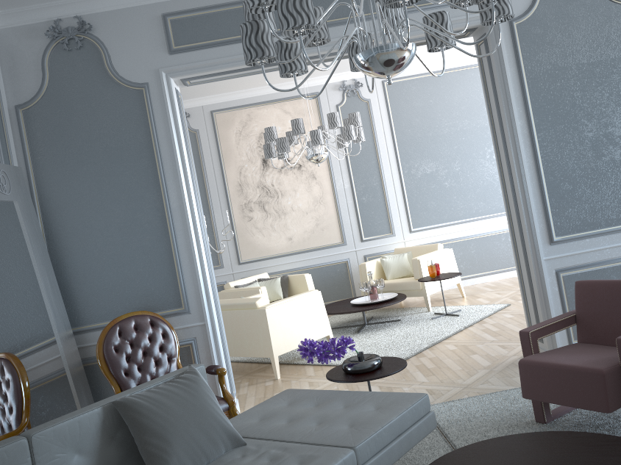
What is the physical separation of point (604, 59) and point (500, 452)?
280cm

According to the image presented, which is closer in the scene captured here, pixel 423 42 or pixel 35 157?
pixel 35 157

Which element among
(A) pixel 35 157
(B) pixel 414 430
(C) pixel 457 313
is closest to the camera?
(B) pixel 414 430

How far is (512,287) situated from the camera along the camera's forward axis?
7.15 m

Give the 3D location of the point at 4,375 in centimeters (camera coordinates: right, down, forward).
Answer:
(-138, 64, 294)

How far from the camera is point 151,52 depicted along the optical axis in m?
3.96

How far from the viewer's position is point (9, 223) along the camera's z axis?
11.4 ft

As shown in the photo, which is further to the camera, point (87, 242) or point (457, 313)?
point (457, 313)

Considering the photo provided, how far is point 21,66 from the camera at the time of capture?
12.9 feet

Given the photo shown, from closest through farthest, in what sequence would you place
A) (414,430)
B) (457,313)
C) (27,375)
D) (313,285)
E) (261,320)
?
(414,430)
(27,375)
(261,320)
(457,313)
(313,285)

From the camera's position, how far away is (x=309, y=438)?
2.53 metres

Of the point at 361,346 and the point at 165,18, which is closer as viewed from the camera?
the point at 165,18

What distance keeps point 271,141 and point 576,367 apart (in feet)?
12.5

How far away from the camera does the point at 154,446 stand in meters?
2.32

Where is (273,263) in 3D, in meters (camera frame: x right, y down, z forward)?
(-0.44, 0.36, 7.68)

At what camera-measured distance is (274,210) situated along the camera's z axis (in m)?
7.66

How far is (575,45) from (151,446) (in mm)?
3449

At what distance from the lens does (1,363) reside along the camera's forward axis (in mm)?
2942

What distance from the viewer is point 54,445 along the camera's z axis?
220 centimetres

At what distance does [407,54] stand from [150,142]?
2162mm

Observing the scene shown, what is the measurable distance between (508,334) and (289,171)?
346 centimetres

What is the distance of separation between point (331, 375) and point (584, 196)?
80.8 inches

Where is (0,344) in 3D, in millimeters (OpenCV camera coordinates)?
(-1419, 515, 2986)
